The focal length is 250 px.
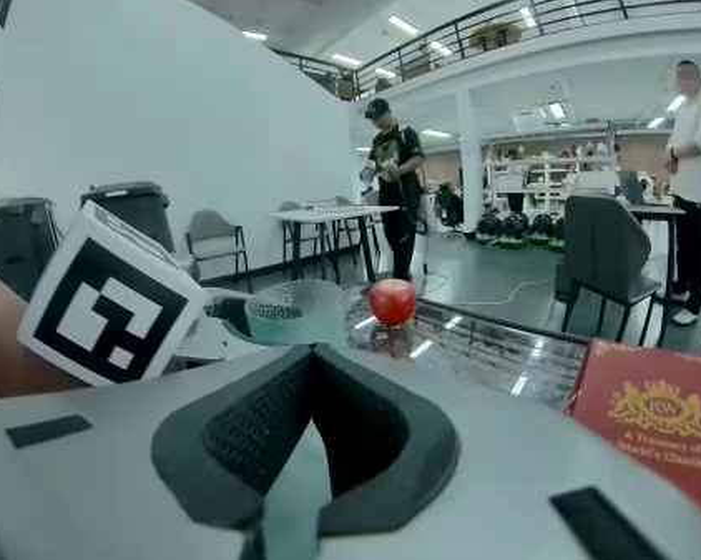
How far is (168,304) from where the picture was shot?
3.79 inches

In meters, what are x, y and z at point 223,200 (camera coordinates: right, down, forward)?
(-1.216, -0.736, 2.121)

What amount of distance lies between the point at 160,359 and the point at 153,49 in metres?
2.84

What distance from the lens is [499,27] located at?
243.6 cm

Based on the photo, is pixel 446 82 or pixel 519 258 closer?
pixel 519 258

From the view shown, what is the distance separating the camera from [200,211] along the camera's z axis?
198.9cm

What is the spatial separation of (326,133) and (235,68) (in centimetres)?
136.5

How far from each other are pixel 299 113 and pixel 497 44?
359.4cm

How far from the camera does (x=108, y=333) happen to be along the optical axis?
0.267 ft

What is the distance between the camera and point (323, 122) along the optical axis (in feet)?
8.91

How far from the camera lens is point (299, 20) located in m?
4.31

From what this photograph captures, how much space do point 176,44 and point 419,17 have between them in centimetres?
640.5

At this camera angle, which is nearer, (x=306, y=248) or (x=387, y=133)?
(x=387, y=133)

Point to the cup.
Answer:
(296, 311)

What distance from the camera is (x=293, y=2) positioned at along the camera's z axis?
3.58 metres

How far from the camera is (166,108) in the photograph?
4.952ft

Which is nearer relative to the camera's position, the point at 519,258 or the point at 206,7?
the point at 519,258

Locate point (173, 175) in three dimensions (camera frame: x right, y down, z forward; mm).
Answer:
(-1559, -875, 1745)
